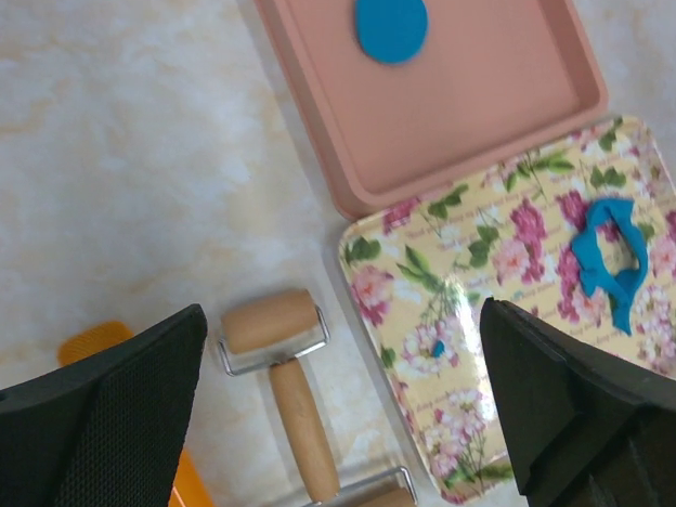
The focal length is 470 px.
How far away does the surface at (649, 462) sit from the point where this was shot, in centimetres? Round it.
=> 7 cm
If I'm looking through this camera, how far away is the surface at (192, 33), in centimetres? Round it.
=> 34 cm
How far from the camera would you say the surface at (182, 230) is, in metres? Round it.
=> 0.32 m
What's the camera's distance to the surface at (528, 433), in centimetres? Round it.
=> 11 cm
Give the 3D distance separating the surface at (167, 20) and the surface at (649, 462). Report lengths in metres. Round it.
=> 0.38 m
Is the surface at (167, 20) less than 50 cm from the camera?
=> yes
